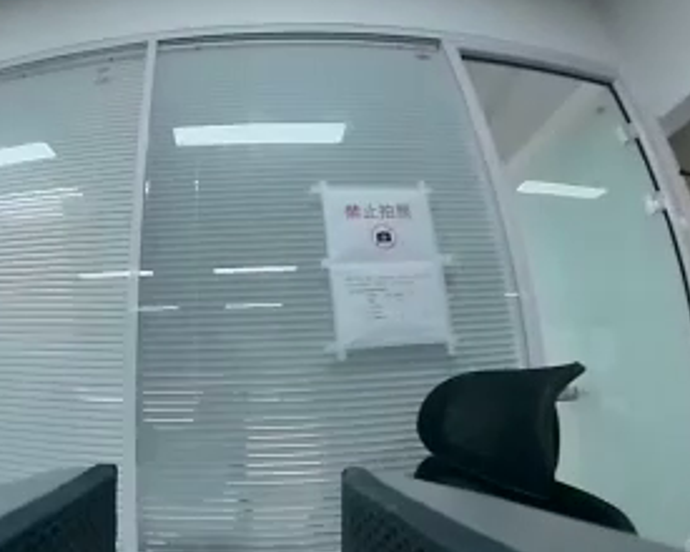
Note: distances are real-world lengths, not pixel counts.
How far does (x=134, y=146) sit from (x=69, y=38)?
2.174ft

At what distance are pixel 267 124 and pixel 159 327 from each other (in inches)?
27.07

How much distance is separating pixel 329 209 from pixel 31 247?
2.874 feet

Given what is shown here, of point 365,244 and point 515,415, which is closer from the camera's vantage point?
point 515,415

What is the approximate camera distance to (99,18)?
1.122m

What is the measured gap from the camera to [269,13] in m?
1.258

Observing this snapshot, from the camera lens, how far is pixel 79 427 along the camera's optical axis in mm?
751

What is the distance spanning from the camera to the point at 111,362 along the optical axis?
2.685 ft

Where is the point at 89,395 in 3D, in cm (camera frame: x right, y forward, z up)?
(-62.6, 78.1, -30.7)

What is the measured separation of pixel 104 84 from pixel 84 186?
423mm

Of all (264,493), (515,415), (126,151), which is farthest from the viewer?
(126,151)

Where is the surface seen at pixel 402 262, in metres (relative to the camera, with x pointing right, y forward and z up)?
(0.156, 1.061, 0.037)

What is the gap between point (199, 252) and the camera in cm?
95.2

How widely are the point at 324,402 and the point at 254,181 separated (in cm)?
62.7

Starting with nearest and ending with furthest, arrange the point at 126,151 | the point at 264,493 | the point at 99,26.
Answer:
the point at 264,493, the point at 126,151, the point at 99,26

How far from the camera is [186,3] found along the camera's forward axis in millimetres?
1210

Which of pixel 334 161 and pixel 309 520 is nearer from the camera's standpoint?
pixel 309 520

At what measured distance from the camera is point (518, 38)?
4.880 ft

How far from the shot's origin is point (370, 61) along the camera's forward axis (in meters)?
1.277

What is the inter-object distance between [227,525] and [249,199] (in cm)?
85.3

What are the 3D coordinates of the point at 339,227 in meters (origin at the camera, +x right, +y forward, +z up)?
(-0.011, 1.051, 0.133)

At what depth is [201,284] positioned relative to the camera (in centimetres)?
92.9

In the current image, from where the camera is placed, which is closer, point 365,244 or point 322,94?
point 365,244
